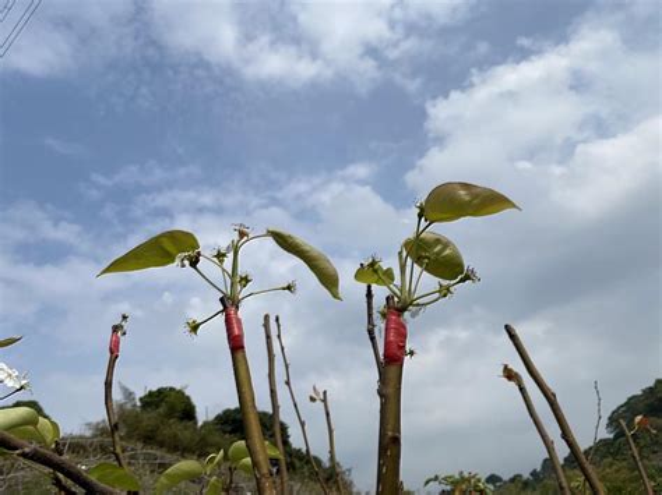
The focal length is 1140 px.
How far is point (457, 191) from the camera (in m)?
0.888
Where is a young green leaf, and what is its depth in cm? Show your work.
Pixel: (154, 253)
Edges: (97, 275), (194, 237)
Size in pixels = sqrt((194 - 97)^2 + (275 - 237)^2) = 104 px
Physical size ≈ 8.2 cm
Distance from the camera = focal length * physical size / size in pixels = 1140 * 8.2 / 104 = 89.9 cm
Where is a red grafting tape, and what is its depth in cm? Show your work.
Pixel: (394, 338)
Edges: (394, 310), (394, 363)
Size in pixels = 363 - 310 = 53 px
Physical size ≈ 4.1 cm
Distance from the camera = focal length * physical size / size in pixels = 1140 * 4.1 / 53 = 88.2 cm
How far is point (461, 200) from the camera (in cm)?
88.9
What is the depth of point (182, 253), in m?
0.897
